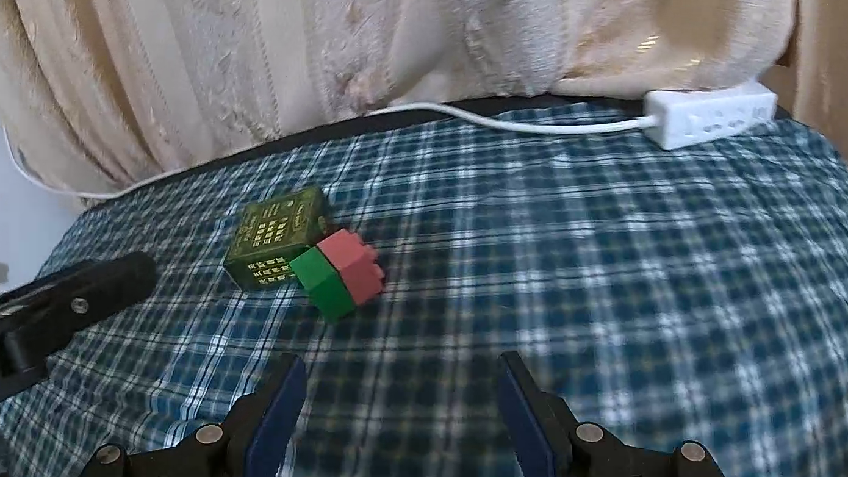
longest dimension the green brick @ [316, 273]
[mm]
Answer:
44 mm
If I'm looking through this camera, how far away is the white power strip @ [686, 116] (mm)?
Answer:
230 mm
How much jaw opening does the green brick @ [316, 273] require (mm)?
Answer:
20 mm
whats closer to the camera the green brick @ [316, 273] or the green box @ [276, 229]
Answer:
the green brick
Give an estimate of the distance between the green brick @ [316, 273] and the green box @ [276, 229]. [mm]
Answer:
62 mm
